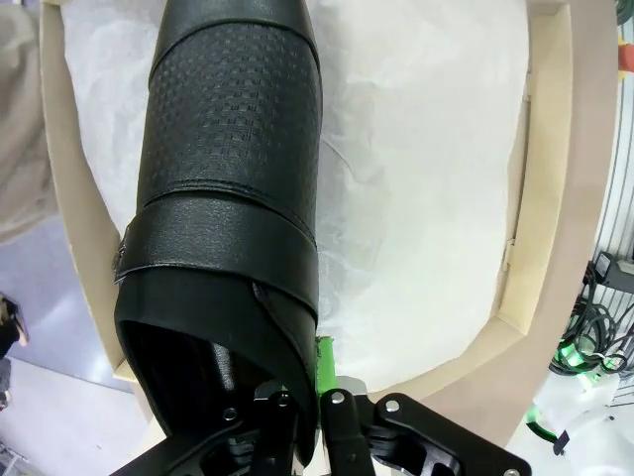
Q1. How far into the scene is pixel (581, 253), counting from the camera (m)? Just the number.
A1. 0.337

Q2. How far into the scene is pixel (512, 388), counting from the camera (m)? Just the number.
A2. 0.423

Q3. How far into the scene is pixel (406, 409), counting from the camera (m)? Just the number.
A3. 0.098

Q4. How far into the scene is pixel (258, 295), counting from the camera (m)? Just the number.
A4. 0.091

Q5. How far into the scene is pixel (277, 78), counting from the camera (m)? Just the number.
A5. 0.109

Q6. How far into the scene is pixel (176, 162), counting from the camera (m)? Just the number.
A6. 0.100

